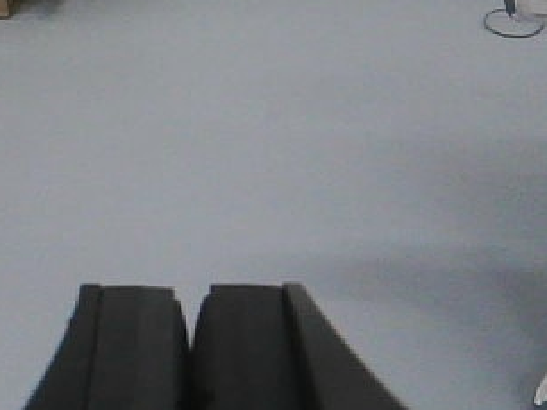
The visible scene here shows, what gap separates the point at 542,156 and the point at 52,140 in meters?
0.990

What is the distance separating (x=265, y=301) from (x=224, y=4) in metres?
2.278

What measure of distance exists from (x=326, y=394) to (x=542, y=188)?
1734 mm

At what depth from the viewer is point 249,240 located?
5.131ft

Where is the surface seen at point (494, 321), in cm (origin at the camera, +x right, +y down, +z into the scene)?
(34.2, 17.9, 146.1)

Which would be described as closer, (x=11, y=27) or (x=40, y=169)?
(x=40, y=169)

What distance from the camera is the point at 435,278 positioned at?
5.018 ft

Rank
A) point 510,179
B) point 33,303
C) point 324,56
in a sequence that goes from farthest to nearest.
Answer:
point 324,56
point 510,179
point 33,303

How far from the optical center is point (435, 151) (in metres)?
1.835

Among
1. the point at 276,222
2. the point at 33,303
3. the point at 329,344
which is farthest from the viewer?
the point at 276,222

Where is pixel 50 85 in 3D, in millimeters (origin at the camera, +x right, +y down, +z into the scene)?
(-499, -267, 1941)

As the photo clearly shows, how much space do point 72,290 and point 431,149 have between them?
0.813 m

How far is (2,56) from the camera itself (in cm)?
203.2

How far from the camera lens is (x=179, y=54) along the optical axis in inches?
82.44

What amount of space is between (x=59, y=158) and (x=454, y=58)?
100.3cm

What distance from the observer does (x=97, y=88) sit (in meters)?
1.941

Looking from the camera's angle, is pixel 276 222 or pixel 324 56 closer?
pixel 276 222

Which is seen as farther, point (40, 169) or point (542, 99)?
point (542, 99)

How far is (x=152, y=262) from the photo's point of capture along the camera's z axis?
4.925 ft

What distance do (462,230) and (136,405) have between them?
157.6 centimetres

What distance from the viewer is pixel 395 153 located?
182.5cm

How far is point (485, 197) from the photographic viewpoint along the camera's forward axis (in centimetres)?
172.6

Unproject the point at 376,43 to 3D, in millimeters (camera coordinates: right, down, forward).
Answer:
(254, -399, 2202)
